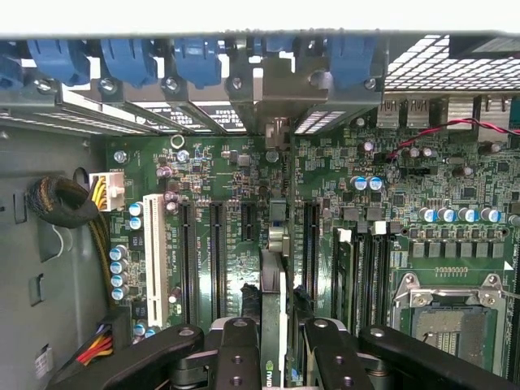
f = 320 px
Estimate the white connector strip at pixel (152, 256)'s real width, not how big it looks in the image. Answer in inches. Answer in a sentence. A grasp on the white connector strip at pixel (152, 256) requires a jaw opening of about 0.6in.
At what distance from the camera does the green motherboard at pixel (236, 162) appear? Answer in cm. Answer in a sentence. The z-distance from the camera to the green motherboard at pixel (236, 162) is 20.9cm.
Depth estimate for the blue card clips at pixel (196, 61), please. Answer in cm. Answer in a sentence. The distance from the camera to the blue card clips at pixel (196, 61) is 8.7cm.
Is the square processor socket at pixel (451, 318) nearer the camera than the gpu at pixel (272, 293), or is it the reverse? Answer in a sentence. Out of the square processor socket at pixel (451, 318) and the gpu at pixel (272, 293), closest to the camera is the gpu.
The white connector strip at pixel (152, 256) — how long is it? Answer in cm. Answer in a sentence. From one end to the other, the white connector strip at pixel (152, 256) is roughly 8.6cm.
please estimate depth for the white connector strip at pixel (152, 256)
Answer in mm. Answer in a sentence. The estimated depth of the white connector strip at pixel (152, 256) from the camera is 206mm.
